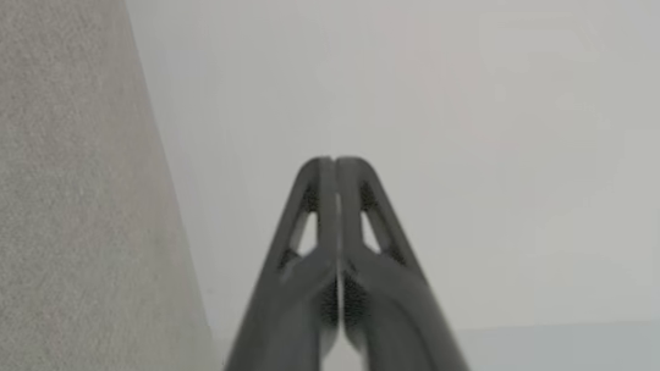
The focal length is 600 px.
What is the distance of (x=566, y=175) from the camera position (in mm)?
661

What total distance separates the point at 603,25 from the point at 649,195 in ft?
0.730

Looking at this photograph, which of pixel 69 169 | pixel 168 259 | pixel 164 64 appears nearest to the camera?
pixel 69 169

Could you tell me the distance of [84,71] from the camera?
0.322m

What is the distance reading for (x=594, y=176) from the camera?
66.2cm

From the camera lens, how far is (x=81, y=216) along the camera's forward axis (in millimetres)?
315

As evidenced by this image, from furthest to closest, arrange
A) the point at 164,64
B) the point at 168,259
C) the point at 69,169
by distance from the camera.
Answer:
the point at 164,64 → the point at 168,259 → the point at 69,169

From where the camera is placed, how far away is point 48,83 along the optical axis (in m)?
0.280

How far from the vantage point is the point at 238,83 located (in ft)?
2.013

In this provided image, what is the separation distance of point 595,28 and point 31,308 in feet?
1.705

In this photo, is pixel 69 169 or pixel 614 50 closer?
pixel 69 169

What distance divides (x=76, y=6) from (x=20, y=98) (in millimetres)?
81

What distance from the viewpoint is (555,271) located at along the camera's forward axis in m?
0.746

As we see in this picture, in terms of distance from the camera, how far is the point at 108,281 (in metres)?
0.352

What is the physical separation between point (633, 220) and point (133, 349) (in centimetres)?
55.9

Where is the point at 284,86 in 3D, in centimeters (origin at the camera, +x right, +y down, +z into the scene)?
(-4.8, -10.4, 61.6)

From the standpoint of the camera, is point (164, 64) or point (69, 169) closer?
point (69, 169)

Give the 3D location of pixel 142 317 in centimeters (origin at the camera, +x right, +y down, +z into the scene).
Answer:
(-12.1, 8.3, 40.8)

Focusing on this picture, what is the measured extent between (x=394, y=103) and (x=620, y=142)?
0.244 meters

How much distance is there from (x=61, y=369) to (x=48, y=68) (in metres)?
0.143

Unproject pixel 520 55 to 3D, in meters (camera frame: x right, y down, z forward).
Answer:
(0.187, -0.128, 0.579)

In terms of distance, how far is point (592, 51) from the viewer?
0.572 m
